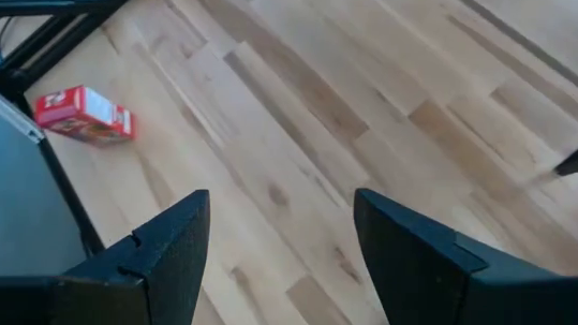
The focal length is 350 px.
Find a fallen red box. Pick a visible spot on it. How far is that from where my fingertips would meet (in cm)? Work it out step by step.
Where the fingertips would meet: pixel (286, 202), depth ≈ 10.9 cm
Fallen red box: pixel (84, 116), depth ≈ 44.9 cm
Forward = object depth - fingertip depth = 44.9 - 10.9 = 34.0 cm
Right of the fingertips ≈ -23.0 cm
Down from the fingertips ≈ -5.3 cm
Total distance = √(forward² + right² + down²) = √(34.0² + (-23.0)² + (-5.3)²) = 41.4 cm
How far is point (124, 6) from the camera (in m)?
0.623
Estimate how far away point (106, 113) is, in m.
0.486
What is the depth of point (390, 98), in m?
0.464
